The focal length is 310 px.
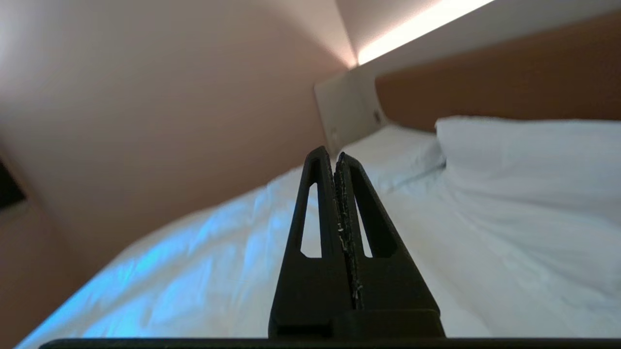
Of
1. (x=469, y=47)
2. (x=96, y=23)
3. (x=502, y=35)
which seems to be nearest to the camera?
(x=502, y=35)

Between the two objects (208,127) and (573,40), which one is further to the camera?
(208,127)

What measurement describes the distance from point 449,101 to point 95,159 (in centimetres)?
263.0

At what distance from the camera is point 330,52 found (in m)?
2.605

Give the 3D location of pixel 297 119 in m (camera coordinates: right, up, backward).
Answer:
(-0.128, 0.481, -2.678)

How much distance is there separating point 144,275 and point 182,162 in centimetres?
133.5

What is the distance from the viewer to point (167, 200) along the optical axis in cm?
267.0

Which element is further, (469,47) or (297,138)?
(297,138)

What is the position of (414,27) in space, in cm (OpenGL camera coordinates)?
(51.2, 74.4, -157.4)

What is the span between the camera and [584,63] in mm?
678

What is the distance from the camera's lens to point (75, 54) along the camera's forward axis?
2.346m

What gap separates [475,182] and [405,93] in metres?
0.789

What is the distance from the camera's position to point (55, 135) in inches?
96.28

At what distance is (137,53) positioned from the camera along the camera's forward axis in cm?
240.8

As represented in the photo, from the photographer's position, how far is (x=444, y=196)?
3.518 feet

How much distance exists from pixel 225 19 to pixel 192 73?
1.615ft

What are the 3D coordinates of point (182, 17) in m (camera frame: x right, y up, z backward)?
(-0.997, 1.220, -2.403)

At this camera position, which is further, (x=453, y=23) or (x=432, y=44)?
(x=432, y=44)

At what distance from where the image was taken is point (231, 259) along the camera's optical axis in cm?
119.9

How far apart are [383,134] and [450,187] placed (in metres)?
0.937

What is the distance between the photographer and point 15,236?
232.6 centimetres

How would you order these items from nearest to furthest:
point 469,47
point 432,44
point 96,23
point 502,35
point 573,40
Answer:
point 573,40, point 502,35, point 469,47, point 432,44, point 96,23

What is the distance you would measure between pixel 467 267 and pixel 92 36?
2.860m
